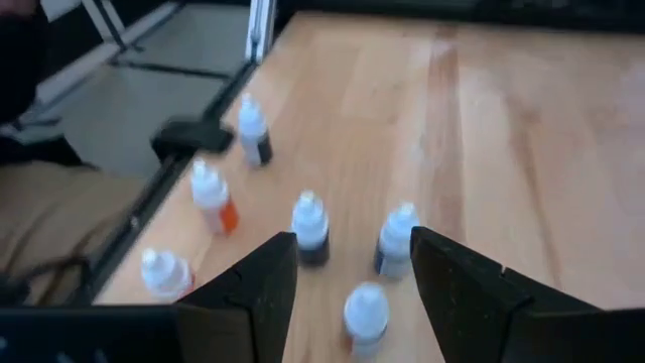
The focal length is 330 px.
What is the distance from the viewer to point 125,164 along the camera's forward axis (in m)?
1.409

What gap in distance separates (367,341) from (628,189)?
0.651 feet

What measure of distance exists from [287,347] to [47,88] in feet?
7.485

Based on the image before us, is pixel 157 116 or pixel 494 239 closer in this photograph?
pixel 494 239

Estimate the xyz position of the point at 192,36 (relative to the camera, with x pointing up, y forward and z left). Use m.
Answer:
(0.995, 2.205, 0.894)

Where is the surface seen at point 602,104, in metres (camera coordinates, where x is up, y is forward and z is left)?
(0.064, 0.261, -0.224)

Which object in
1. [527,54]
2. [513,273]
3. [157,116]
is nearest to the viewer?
[513,273]

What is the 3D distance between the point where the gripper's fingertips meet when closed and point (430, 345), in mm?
79

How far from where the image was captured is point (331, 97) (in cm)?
27.7

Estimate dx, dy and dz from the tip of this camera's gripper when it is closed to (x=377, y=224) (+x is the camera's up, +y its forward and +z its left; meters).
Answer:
(-0.006, 0.084, -0.021)

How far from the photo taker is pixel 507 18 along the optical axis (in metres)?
0.339

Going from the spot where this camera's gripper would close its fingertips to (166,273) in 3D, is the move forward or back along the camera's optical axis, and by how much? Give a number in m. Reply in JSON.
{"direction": "forward", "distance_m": 0.026}

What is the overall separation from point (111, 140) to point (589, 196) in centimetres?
177.4

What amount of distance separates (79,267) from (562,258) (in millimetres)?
265

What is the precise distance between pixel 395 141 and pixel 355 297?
0.466 feet

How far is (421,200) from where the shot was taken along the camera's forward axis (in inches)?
8.01

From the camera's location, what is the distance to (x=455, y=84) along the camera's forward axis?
284mm

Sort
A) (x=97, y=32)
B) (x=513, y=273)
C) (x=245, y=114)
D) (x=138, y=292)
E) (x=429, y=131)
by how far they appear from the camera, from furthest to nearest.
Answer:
1. (x=97, y=32)
2. (x=429, y=131)
3. (x=245, y=114)
4. (x=138, y=292)
5. (x=513, y=273)

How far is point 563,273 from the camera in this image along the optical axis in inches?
6.68

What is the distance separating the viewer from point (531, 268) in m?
0.172

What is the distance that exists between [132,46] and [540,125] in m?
2.538

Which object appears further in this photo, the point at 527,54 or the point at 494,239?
the point at 527,54

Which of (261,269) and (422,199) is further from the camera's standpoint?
(422,199)

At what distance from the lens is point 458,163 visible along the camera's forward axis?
223 mm

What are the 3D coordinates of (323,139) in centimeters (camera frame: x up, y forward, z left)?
(3.2, 24.3, 0.1)

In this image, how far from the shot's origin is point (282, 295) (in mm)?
82

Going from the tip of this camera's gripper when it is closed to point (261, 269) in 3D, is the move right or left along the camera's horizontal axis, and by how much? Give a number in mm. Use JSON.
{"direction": "left", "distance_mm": 25}
